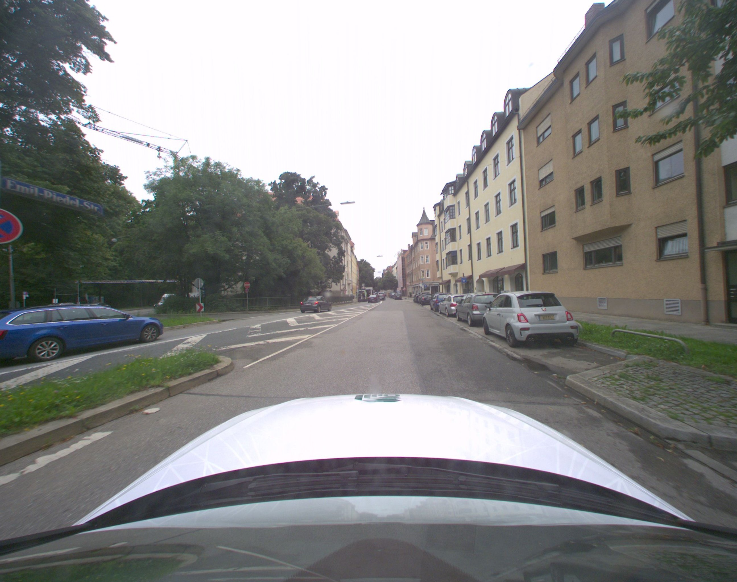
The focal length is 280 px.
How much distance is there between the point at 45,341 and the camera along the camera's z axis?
7181 mm

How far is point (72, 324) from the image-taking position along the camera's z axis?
7797mm

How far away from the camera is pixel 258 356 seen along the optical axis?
676 cm

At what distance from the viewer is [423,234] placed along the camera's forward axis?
6599 cm

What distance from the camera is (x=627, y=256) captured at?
11.8m

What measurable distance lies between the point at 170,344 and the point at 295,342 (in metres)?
4.41

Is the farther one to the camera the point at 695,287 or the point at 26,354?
the point at 695,287

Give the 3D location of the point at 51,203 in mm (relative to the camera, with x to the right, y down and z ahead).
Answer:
(-4245, -1119, 3628)

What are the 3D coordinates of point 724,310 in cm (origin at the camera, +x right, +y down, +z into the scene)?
(1089, 65, 857)

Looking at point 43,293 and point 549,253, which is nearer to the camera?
point 549,253

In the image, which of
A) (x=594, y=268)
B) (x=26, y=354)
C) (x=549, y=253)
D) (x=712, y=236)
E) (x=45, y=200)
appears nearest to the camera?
(x=45, y=200)

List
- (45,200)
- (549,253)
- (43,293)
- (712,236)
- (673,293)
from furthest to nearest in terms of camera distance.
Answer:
(43,293) > (549,253) > (673,293) > (712,236) > (45,200)

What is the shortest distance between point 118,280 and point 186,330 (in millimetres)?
51642

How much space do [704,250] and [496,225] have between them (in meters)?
17.0

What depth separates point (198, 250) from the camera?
21867 mm

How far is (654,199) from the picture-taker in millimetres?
10540

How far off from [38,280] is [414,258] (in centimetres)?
7547

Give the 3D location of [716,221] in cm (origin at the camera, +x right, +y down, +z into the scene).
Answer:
(1076, -210, 866)

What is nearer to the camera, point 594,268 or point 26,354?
point 26,354

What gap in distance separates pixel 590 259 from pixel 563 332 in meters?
10.0

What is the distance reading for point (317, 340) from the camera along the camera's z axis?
30.1 ft

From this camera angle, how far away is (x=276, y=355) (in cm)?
686

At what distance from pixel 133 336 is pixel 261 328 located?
4.85m
